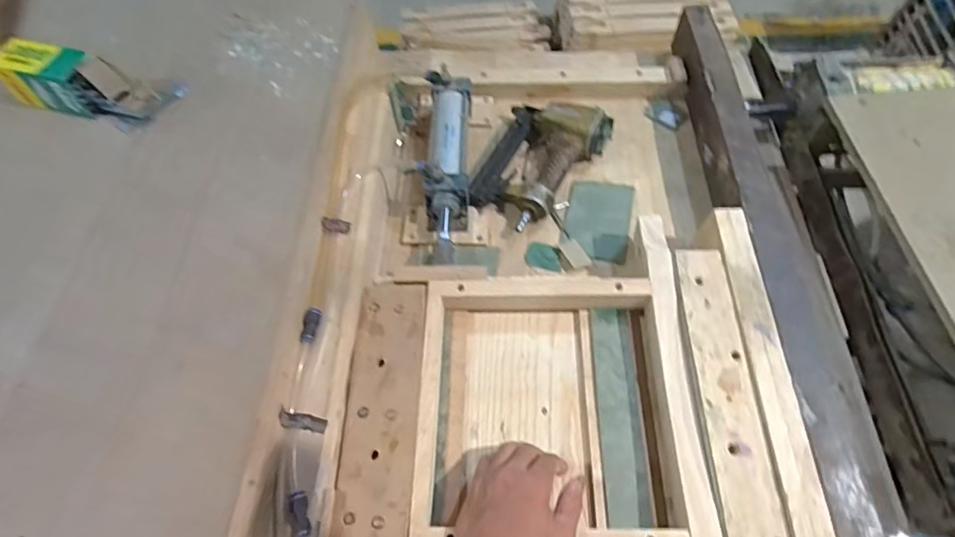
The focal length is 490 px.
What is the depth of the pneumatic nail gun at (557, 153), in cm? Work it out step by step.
Endpoints: (591, 106), (516, 231)
True size ≈ 22.1 cm
Size in pixels = √((591 - 516)² + (231 - 106)²) = 146 px
Depth = focal length · true size / size in pixels = 490 · 22.1 / 146 = 74.2 cm
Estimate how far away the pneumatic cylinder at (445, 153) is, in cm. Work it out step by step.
Endpoints: (445, 66), (437, 263)
True size ≈ 28.8 cm
Size in pixels = √((445 - 437)² + (263 - 66)²) = 197 px
Depth = focal length · true size / size in pixels = 490 · 28.8 / 197 = 71.6 cm
